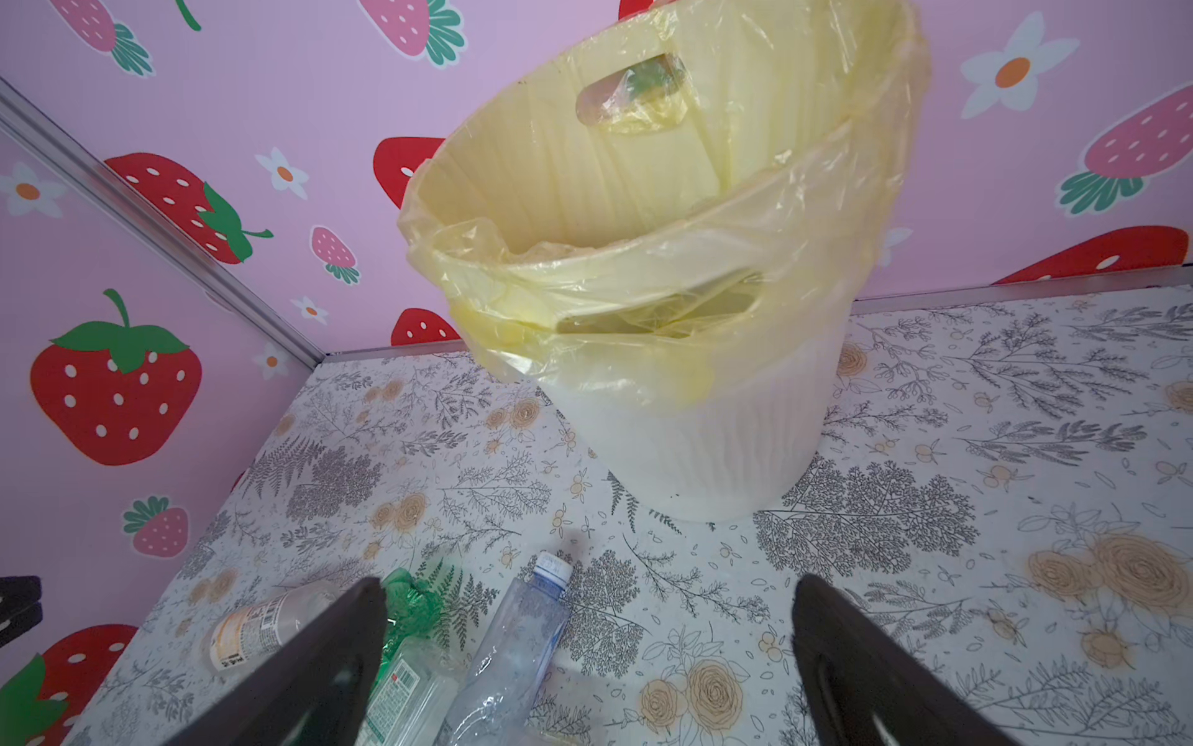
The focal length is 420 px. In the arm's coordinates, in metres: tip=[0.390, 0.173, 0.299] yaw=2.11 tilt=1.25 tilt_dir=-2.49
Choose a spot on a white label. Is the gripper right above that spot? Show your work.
White label: at (395, 692)
Spot straight below the gripper: (725, 729)
Gap right in the picture ≈ -0.237 m
Gap up in the picture ≈ 0.025 m
Picture right, in the arm's axes = (cos(yaw), sin(yaw)) = (cos(2.11), sin(2.11)) = (-0.513, 0.858)
Picture up, in the arm's axes = (-sin(yaw), cos(yaw)) = (-0.858, -0.513)
Move = gap right · picture right + gap up · picture up = -0.237 · (-0.513, 0.858) + 0.025 · (-0.858, -0.513) = (0.100, -0.216) m
New position = tip + move = (0.390, 0.173) + (0.100, -0.216) = (0.490, -0.043) m
Length of the move = √(0.100² + (-0.216)²) = 0.238 m
Lined up (within 0.02 m)? 0.238 ≥ 0.02, so no
